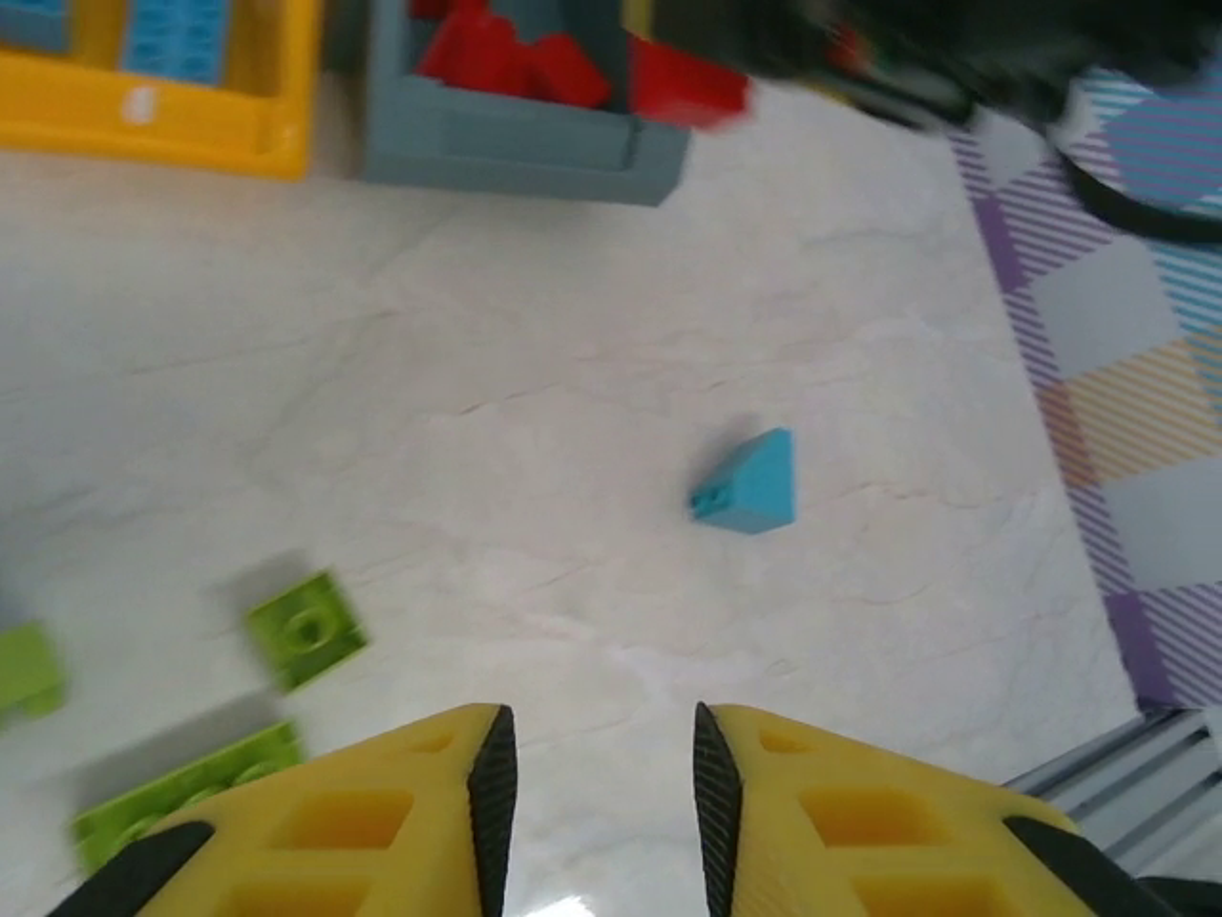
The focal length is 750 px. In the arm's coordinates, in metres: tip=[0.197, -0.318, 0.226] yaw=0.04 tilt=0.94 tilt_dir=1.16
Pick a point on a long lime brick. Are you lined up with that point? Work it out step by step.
Long lime brick: at (182, 788)
Spot straight below the gripper: (298, 744)
Gap right in the picture ≈ -0.036 m
Gap up in the picture ≈ -0.013 m
Picture right, in the arm's axes = (cos(yaw), sin(yaw)) = (cos(0.04), sin(0.04)) = (0.999, 0.040)
Picture up, in the arm's axes = (-sin(yaw), cos(yaw)) = (-0.040, 0.999)
Move = gap right · picture right + gap up · picture up = -0.036 · (0.999, 0.040) + (-0.013) · (-0.040, 0.999) = (-0.035, -0.014) m
Target = tip + move = (0.197, -0.318) + (-0.035, -0.014) = (0.162, -0.332) m
Distance to move = √((-0.035)² + (-0.014)²) = 0.038 m
Lined up (within 0.02 m)? 0.038 ≥ 0.02, so no
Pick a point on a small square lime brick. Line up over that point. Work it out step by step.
Small square lime brick: at (308, 627)
Spot straight below the gripper: (298, 744)
Gap right in the picture ≈ -0.005 m
Gap up in the picture ≈ 0.037 m
Picture right, in the arm's axes = (cos(yaw), sin(yaw)) = (cos(0.04), sin(0.04)) = (0.999, 0.040)
Picture up, in the arm's axes = (-sin(yaw), cos(yaw)) = (-0.040, 0.999)
Move = gap right · picture right + gap up · picture up = -0.005 · (0.999, 0.040) + 0.037 · (-0.040, 0.999) = (-0.006, 0.037) m
Target = tip + move = (0.197, -0.318) + (-0.006, 0.037) = (0.191, -0.281) m
Distance to move = √((-0.006)² + 0.037²) = 0.037 m
Lined up before the move (within 0.02 m)? 0.037 ≥ 0.02, so no
